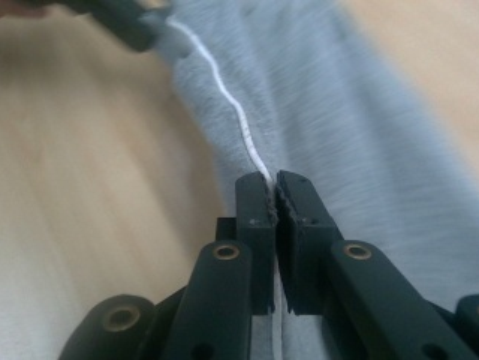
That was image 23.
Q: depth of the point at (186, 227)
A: 198 mm
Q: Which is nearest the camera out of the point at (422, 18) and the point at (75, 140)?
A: the point at (75, 140)
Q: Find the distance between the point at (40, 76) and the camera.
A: 253 mm
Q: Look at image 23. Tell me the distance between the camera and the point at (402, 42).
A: 278 mm
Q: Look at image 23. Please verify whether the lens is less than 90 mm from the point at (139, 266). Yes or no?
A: no
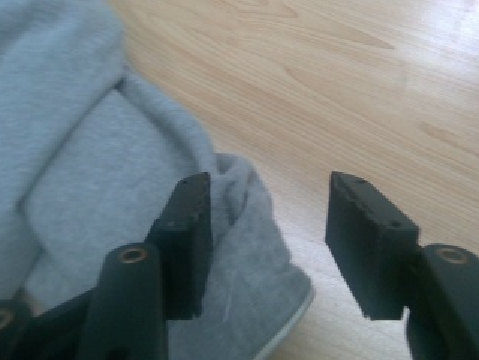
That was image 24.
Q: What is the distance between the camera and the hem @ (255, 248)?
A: 138 mm
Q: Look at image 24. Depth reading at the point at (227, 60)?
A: 221 mm
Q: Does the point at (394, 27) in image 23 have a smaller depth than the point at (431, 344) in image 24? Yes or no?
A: no
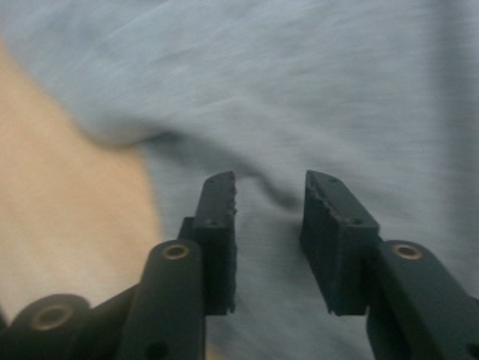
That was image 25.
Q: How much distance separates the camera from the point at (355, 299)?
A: 77 mm
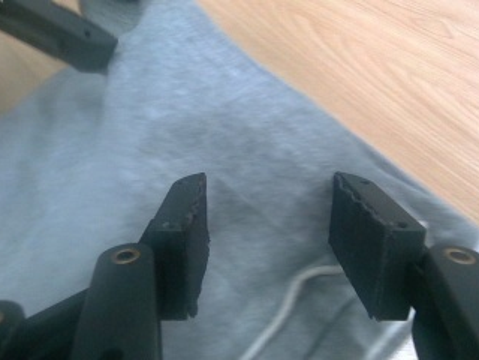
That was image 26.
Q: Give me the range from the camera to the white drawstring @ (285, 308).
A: 125 mm
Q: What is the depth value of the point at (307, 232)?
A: 141 mm
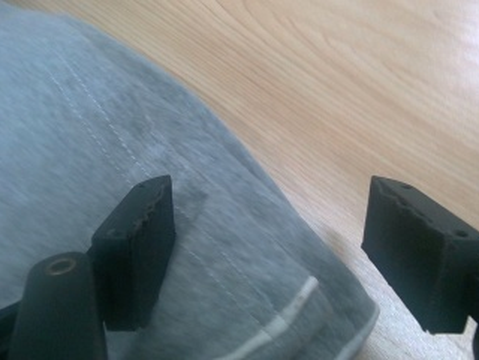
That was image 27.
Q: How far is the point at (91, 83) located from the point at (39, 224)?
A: 70 mm
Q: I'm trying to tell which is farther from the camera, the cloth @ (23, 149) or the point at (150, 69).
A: the point at (150, 69)
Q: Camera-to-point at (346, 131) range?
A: 146 mm
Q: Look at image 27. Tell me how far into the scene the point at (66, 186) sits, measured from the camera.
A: 121 mm
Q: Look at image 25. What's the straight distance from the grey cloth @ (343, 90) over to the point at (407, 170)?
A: 47 mm
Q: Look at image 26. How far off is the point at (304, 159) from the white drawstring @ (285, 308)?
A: 68 mm
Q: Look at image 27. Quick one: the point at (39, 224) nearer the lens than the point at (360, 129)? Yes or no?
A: yes
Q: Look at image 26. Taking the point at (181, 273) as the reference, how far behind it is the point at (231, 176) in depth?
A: 91 mm
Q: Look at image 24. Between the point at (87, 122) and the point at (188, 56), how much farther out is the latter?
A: 33 mm
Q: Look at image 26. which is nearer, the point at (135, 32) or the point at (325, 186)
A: the point at (325, 186)
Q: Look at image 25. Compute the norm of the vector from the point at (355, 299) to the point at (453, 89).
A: 110 mm
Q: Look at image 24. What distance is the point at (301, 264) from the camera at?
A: 162 mm
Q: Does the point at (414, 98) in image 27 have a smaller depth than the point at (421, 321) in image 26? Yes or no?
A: no
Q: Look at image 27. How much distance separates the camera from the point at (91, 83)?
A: 149 mm
